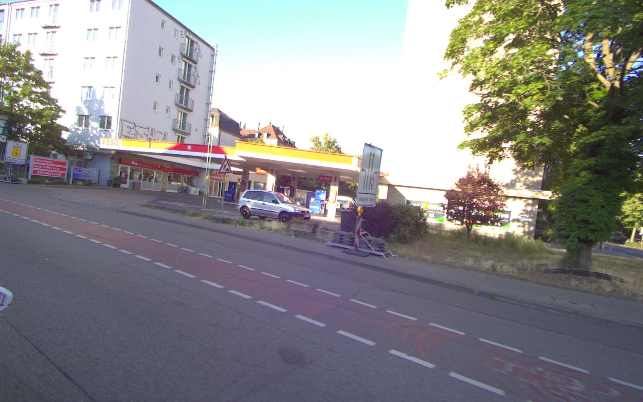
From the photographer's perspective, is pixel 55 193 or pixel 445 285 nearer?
pixel 445 285

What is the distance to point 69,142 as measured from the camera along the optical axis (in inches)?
1323

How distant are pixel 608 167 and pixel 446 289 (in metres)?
6.26

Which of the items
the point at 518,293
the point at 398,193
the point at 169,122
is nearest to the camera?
the point at 518,293

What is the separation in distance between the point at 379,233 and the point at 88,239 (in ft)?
29.8

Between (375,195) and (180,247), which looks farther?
(375,195)

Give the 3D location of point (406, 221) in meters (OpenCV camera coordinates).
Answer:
(3.50, 0.46, 13.78)

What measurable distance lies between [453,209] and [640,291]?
26.5 ft

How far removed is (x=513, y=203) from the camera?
28011 mm

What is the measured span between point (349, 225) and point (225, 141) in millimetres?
70221

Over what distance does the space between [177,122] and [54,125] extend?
11961 millimetres

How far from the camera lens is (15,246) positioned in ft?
20.6

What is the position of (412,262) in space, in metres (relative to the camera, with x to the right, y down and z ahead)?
(2.80, 1.59, 10.38)

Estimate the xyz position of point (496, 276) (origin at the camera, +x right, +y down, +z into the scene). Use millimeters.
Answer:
(4949, 1828, 9410)

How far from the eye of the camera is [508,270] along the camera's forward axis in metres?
9.79

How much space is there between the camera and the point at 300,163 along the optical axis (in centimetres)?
2223

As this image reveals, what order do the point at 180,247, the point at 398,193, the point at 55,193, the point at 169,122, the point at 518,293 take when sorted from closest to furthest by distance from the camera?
the point at 518,293 → the point at 180,247 → the point at 55,193 → the point at 398,193 → the point at 169,122

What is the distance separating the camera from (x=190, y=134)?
40.5 metres

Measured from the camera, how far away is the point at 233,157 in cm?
2548

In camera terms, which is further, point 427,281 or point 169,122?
point 169,122

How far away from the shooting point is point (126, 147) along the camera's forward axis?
95.2 ft

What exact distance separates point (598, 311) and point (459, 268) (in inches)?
135

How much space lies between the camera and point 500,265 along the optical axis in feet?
33.0
